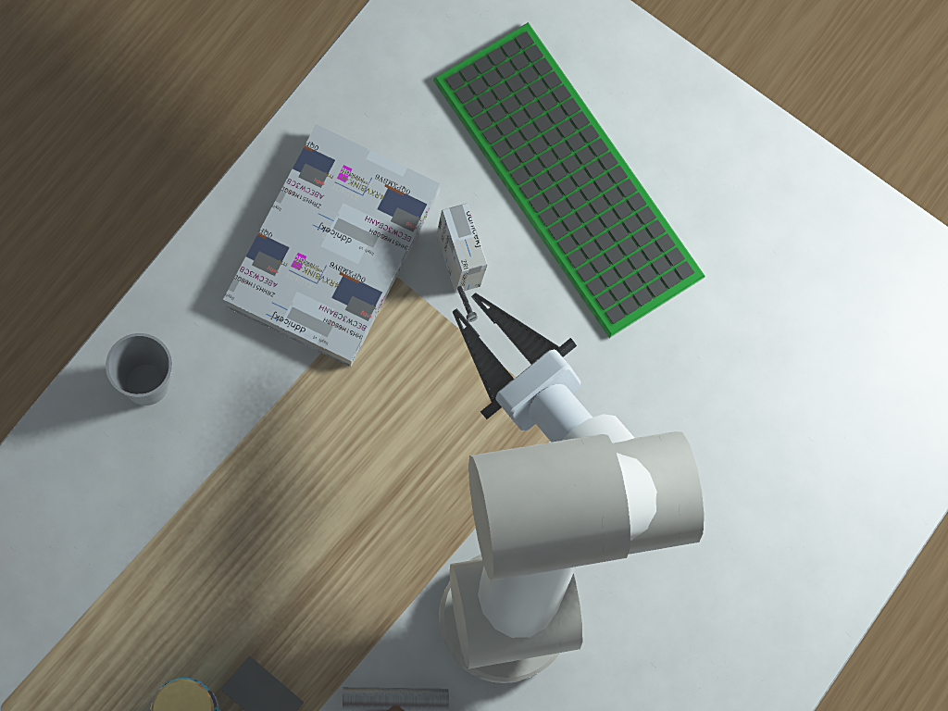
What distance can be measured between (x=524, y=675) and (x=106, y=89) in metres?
1.373

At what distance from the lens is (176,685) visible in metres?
1.825

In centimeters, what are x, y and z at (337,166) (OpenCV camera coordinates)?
(-15.1, -21.0, 204.6)

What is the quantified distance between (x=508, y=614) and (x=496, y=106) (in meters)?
0.634

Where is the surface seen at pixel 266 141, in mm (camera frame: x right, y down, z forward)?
(-234, -241, 2077)

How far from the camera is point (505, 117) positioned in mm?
2093

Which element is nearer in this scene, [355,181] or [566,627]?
[566,627]

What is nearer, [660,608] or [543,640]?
[543,640]

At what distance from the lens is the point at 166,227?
2.849 metres

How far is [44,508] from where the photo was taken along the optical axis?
6.435 feet

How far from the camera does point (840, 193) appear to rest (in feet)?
6.957

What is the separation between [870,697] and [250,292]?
4.190ft

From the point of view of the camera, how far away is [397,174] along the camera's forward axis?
6.726ft

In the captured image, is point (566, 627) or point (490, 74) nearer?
point (566, 627)

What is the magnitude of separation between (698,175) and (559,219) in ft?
0.572

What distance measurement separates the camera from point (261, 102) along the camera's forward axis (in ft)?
9.546

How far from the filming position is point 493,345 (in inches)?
80.48
